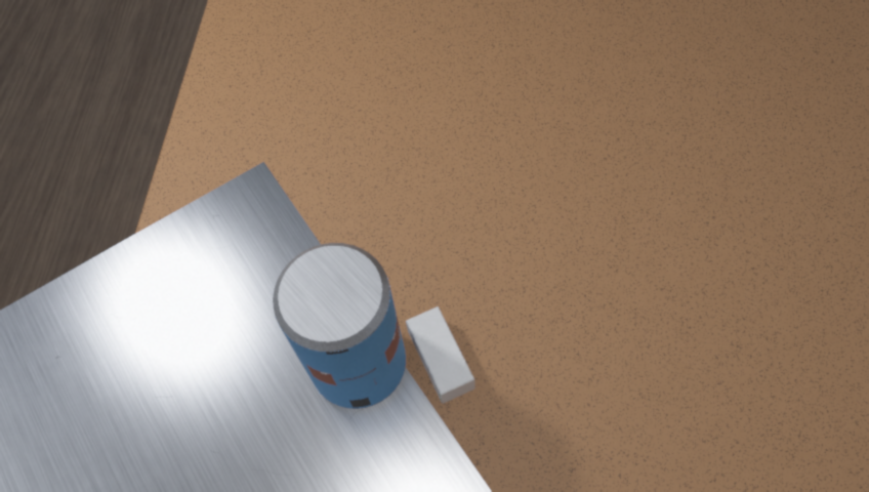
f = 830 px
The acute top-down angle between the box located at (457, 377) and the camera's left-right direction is 65 degrees.
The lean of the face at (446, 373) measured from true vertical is 90 degrees.
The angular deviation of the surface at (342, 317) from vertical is 90 degrees.
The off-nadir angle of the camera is 27 degrees.
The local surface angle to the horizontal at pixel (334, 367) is 90 degrees.
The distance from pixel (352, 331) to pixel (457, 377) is 5 inches.
